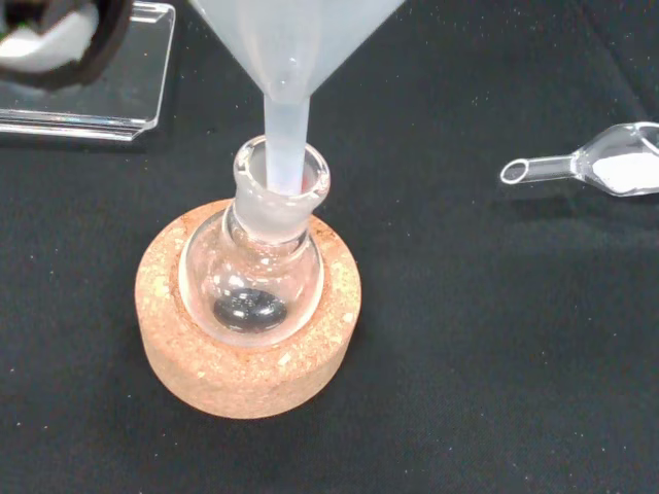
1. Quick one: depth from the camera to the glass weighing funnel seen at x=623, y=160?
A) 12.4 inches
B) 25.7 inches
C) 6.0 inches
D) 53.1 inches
A
